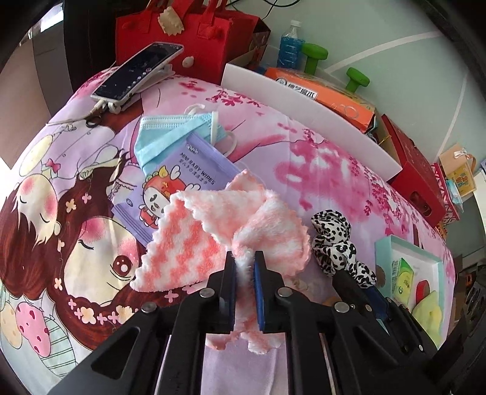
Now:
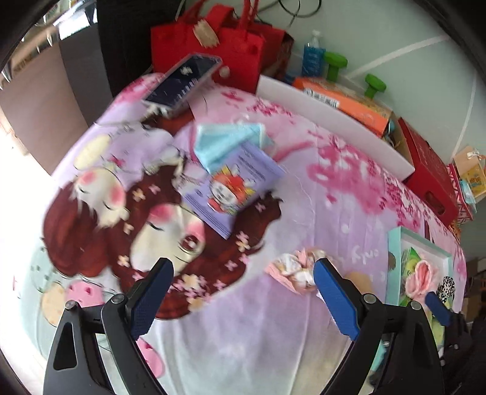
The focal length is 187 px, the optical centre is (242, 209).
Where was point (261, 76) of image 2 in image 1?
[228, 64]
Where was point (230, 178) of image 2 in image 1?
[167, 182]
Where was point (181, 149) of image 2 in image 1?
[121, 149]
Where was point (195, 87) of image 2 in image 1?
[147, 77]
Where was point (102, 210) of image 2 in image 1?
[39, 223]
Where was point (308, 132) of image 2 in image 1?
[278, 125]
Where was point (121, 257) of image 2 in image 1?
[55, 279]
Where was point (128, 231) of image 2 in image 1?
[60, 249]
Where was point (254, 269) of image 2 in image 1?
hidden
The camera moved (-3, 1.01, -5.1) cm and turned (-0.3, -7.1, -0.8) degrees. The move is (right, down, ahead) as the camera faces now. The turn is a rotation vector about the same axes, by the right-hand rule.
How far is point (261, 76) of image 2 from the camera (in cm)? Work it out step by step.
Match in image 1: (228, 64)
Lens distortion: too large to triangulate
Depth ~ 30.7 cm
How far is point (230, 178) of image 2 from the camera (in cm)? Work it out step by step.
Match in image 1: (167, 182)
Lens distortion: too large to triangulate
Depth ~ 20.3 cm
